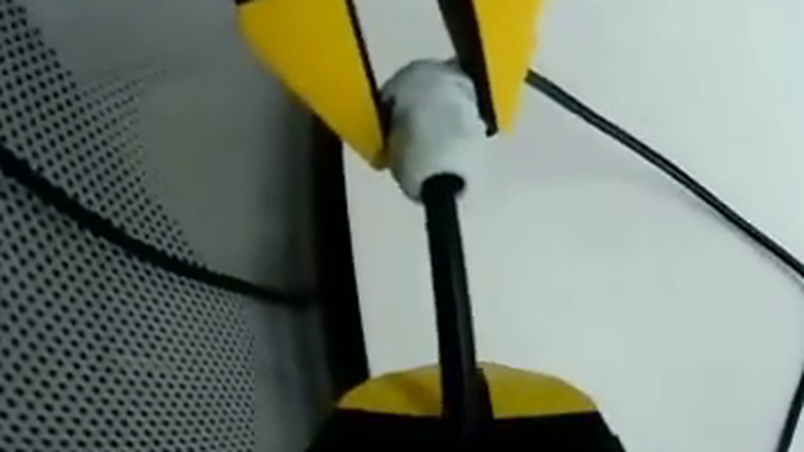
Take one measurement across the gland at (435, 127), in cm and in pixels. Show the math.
Physical size ≈ 2.0 cm
Edges: (387, 140), (477, 116)
Size in the image = √((477 − 387)² + (140 − 116)²) = 93 px
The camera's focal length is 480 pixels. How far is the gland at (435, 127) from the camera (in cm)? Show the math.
Distance from the camera = focal length × physical size ÷ size in the image = 480 × 2.0 ÷ 93 = 10.3 cm
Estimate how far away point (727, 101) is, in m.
0.293
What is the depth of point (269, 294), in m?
0.188
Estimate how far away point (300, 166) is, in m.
0.220
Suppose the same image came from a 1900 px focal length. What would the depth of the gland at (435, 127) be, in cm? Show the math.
Distance from the camera = focal length × physical size ÷ size in the image = 1900 × 2.0 ÷ 93 = 40.9 cm
